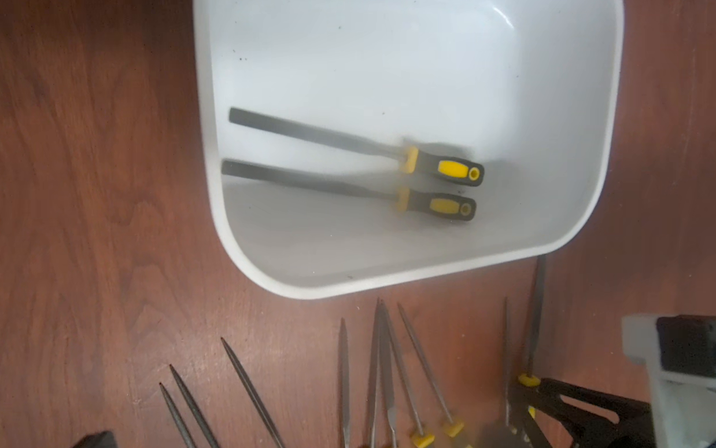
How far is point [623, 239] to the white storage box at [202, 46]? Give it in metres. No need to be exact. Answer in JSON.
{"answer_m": 0.42}

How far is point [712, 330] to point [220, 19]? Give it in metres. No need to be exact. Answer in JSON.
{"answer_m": 0.31}

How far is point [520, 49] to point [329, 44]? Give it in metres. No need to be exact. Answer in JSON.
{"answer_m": 0.14}

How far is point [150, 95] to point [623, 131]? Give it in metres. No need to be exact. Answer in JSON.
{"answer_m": 0.39}

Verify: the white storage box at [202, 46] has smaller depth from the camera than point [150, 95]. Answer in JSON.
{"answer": true}

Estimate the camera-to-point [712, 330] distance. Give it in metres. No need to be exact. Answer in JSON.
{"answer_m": 0.25}

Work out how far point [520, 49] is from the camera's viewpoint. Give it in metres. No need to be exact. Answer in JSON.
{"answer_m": 0.29}

